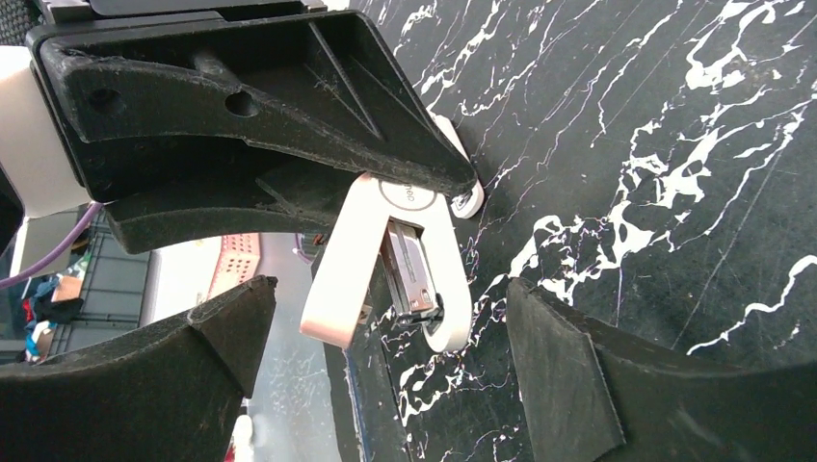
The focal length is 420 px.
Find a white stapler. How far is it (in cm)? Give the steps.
Position in the image: (395, 225)
Opposite edges: (324, 252), (469, 291)
Size in the image = √((469 − 324)² + (291 − 252)²) = 150 px
Real size ≈ 4.6 cm
Depth = focal length × real size / size in the image = 420 × 4.6 / 150 = 12.9 cm
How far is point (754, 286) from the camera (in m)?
0.166
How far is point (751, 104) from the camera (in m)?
0.176
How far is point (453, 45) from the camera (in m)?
0.381
